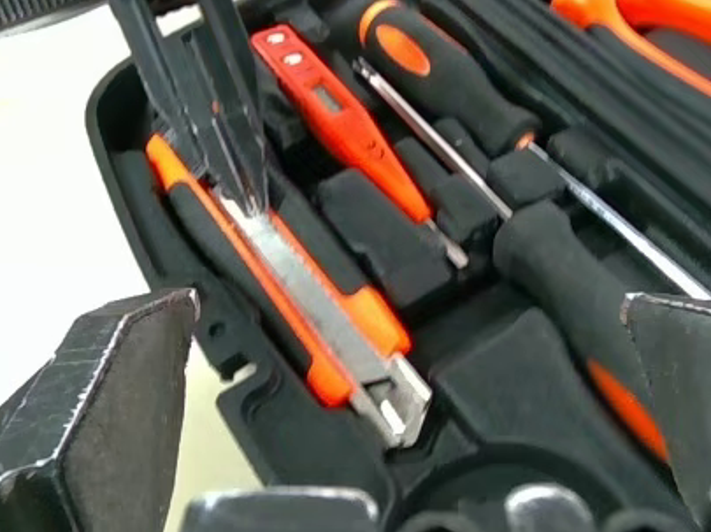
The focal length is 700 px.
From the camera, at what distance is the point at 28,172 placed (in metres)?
0.265

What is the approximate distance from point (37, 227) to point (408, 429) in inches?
6.25

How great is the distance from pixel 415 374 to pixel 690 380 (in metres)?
0.099

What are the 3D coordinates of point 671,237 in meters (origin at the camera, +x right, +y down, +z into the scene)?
(0.091, -0.008, 0.198)

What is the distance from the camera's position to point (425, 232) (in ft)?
0.661

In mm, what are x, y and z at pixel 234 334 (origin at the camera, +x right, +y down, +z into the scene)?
(-32, 18, 184)

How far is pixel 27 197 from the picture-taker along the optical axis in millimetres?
259

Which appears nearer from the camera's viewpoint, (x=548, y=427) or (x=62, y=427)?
(x=62, y=427)

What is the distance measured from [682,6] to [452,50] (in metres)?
0.080

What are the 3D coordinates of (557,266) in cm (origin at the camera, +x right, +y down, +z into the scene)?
(5.4, 0.0, 18.4)

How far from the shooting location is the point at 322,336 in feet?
0.617

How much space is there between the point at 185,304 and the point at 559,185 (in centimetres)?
13.4

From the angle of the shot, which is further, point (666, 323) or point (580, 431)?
point (580, 431)

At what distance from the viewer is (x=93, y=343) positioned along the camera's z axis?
7.3cm

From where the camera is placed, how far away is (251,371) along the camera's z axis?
0.184 metres

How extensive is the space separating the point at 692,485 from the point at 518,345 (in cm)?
9.4

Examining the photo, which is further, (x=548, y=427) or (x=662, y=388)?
(x=548, y=427)

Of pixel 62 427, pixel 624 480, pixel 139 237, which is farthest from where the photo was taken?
pixel 139 237

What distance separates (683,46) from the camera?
0.769 feet

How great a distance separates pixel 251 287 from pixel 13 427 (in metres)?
0.138

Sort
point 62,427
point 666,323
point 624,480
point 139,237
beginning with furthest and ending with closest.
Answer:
1. point 139,237
2. point 624,480
3. point 666,323
4. point 62,427

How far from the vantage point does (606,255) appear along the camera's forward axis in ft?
0.649

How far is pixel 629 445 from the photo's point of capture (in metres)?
0.160
